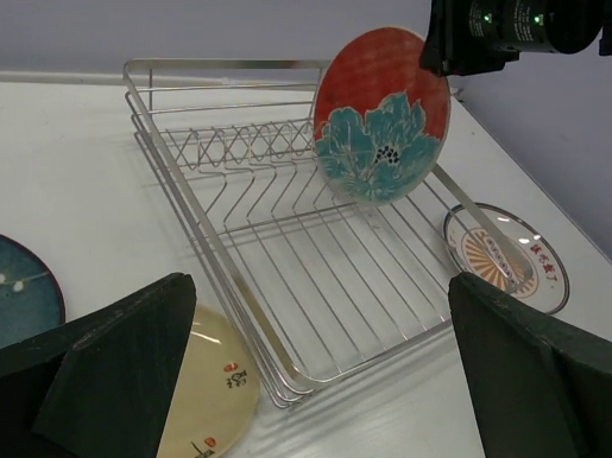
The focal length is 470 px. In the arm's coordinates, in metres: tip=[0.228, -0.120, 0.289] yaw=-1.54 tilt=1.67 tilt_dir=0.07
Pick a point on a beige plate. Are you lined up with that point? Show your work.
Beige plate: at (215, 398)
Going straight down, the gripper lands: below the image
Gap right in the image ≈ -0.004 m
Gap up in the image ≈ 0.085 m
Image right, in the arm's axes = (cos(yaw), sin(yaw)) = (cos(-1.54), sin(-1.54)) = (0.031, -1.000)
Image up, in the arm's axes = (-sin(yaw), cos(yaw)) = (1.000, 0.031)
Move = gap right * image right + gap up * image up = -0.004 * (0.031, -1.000) + 0.085 * (1.000, 0.031) = (0.085, 0.007) m
Target = tip + move = (0.228, -0.120) + (0.085, 0.007) = (0.313, -0.113) m
Distance to move = sqrt(0.085^2 + 0.007^2) = 0.085 m
Lined up (within 0.02 m)? 0.085 >= 0.02, so no
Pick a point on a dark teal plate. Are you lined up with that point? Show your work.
Dark teal plate: at (10, 303)
Going straight down, the gripper lands: below the image
Gap right in the image ≈ -0.183 m
Gap up in the image ≈ 0.129 m
Image right, in the arm's axes = (cos(yaw), sin(yaw)) = (cos(-1.54), sin(-1.54)) = (0.031, -1.000)
Image up, in the arm's axes = (-sin(yaw), cos(yaw)) = (1.000, 0.031)
Move = gap right * image right + gap up * image up = -0.183 * (0.031, -1.000) + 0.129 * (1.000, 0.031) = (0.123, 0.187) m
Target = tip + move = (0.228, -0.120) + (0.123, 0.187) = (0.351, 0.067) m
Distance to move = sqrt(0.123^2 + 0.187^2) = 0.224 m
Lined up (within 0.02 m)? 0.224 >= 0.02, so no
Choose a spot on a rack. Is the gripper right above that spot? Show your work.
Rack: at (329, 282)
Going straight down, the gripper lands: below the image
Gap right in the image ≈ 0.096 m
Gap up in the image ≈ 0.236 m
Image right, in the arm's axes = (cos(yaw), sin(yaw)) = (cos(-1.54), sin(-1.54)) = (0.031, -1.000)
Image up, in the arm's axes = (-sin(yaw), cos(yaw)) = (1.000, 0.031)
Move = gap right * image right + gap up * image up = 0.096 * (0.031, -1.000) + 0.236 * (1.000, 0.031) = (0.239, -0.089) m
Target = tip + move = (0.228, -0.120) + (0.239, -0.089) = (0.467, -0.209) m
Distance to move = sqrt(0.239^2 + (-0.089)^2) = 0.255 m
Lined up (within 0.02 m)? 0.255 >= 0.02, so no
